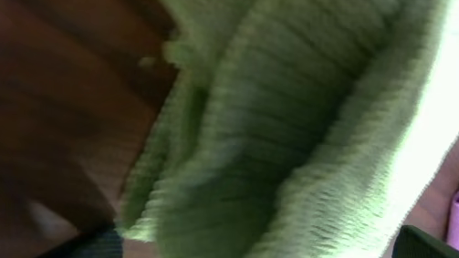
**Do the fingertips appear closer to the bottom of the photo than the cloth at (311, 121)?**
yes

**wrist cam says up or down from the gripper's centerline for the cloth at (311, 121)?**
up

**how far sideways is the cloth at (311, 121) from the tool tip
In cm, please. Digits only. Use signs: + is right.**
1.6

